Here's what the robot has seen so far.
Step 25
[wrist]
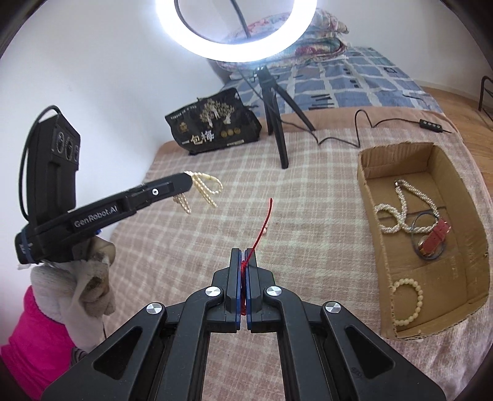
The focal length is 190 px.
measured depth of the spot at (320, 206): 11.2 inches
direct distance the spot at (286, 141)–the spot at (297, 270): 11.4 inches
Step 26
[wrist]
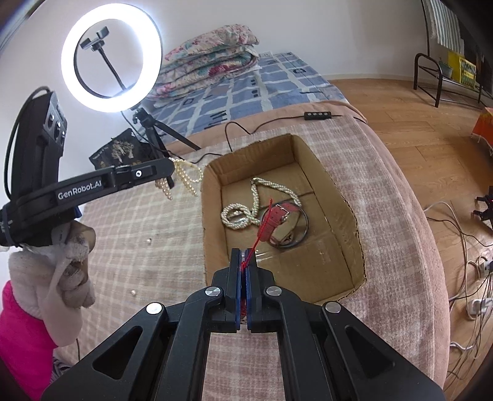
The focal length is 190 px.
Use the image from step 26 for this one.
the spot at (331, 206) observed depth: 9.1 inches
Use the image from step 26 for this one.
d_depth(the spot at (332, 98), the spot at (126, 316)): 8.2 inches
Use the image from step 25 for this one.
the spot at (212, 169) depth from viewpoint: 18.0 inches
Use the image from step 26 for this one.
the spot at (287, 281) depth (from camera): 8.7 inches
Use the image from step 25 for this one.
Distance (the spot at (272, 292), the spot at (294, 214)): 9.0 inches
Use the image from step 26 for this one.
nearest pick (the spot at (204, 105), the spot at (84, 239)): the spot at (84, 239)
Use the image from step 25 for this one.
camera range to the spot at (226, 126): 17.2 inches
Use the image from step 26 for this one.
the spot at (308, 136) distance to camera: 14.5 inches
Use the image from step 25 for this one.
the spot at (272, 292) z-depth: 3.0 inches
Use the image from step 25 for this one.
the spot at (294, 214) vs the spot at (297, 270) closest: the spot at (297, 270)
